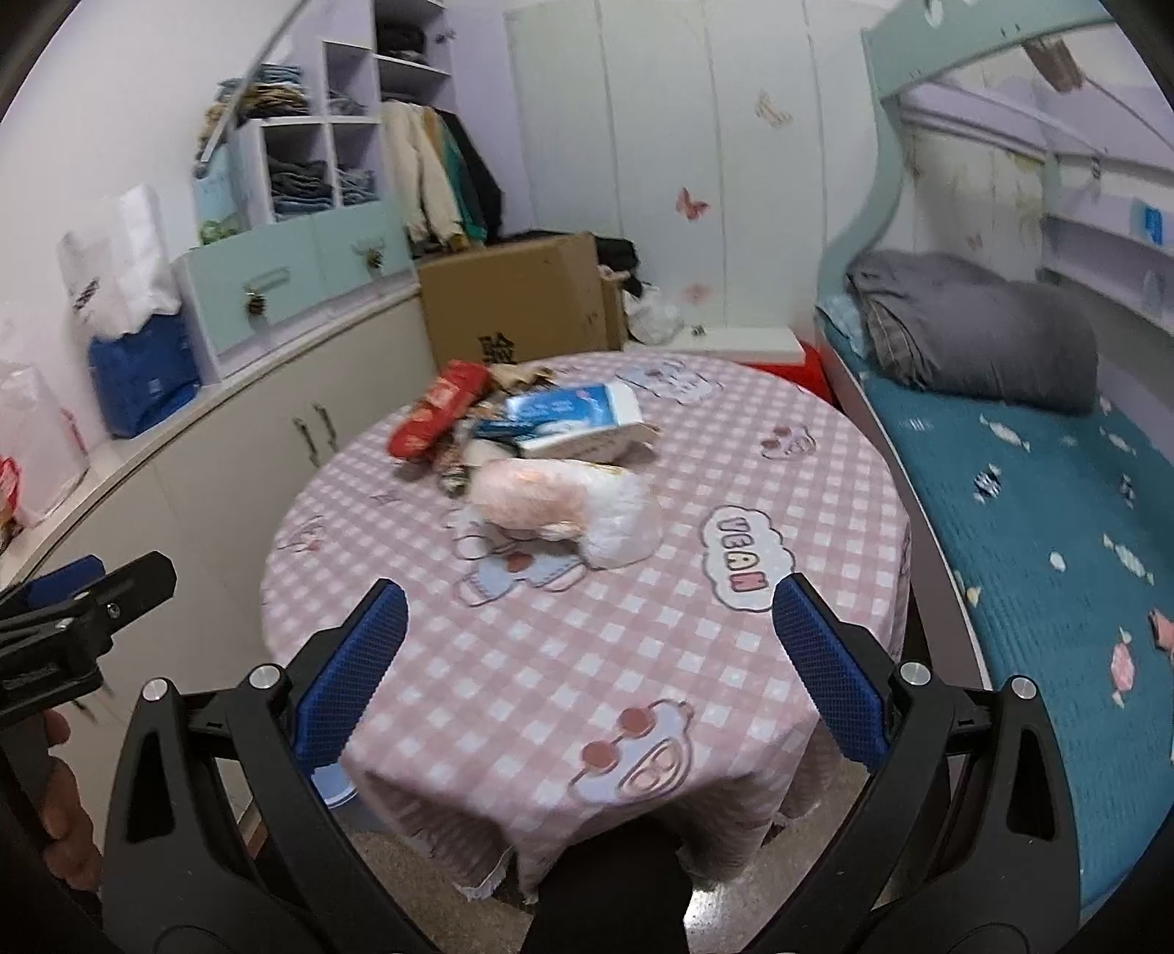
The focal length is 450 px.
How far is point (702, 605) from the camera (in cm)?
24.7
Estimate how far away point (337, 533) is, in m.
0.344
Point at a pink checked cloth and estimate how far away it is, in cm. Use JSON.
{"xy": [588, 661], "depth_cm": 22.4}
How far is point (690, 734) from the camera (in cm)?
17.9
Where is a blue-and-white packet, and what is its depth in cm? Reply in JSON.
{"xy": [577, 413], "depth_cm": 38.9}
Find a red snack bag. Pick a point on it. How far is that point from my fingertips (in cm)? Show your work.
Where the fingertips would meet: at (593, 576), depth ≈ 12.9 cm
Red snack bag: at (437, 415), depth ≈ 40.5 cm
Forward = object depth - fingertip depth = 40.5 - 12.9 = 27.6 cm
Right of the fingertips ≈ -14.3 cm
Down from the fingertips ≈ -7.0 cm
Total distance = sqrt(forward^2 + right^2 + down^2) = sqrt(27.6^2 + (-14.3)^2 + (-7.0)^2) = 31.9 cm
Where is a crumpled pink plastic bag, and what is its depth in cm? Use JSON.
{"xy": [566, 507], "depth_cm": 28.4}
